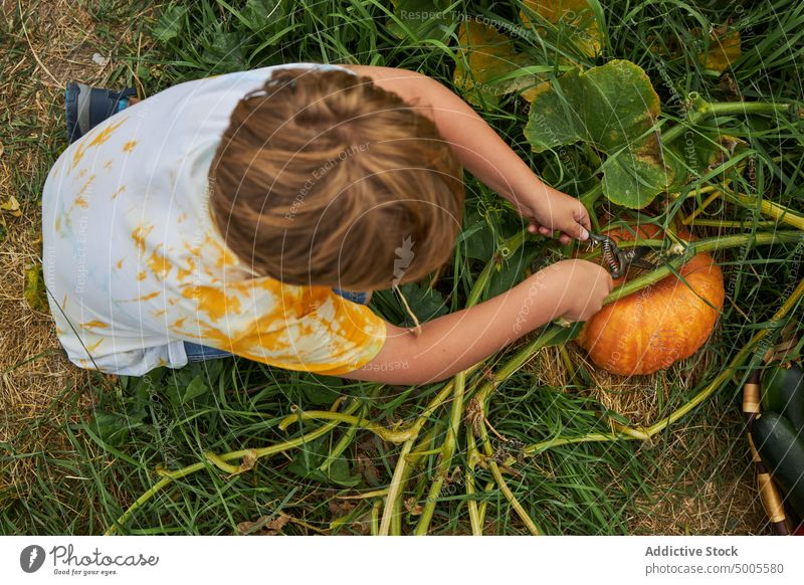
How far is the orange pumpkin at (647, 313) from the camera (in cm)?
91.6
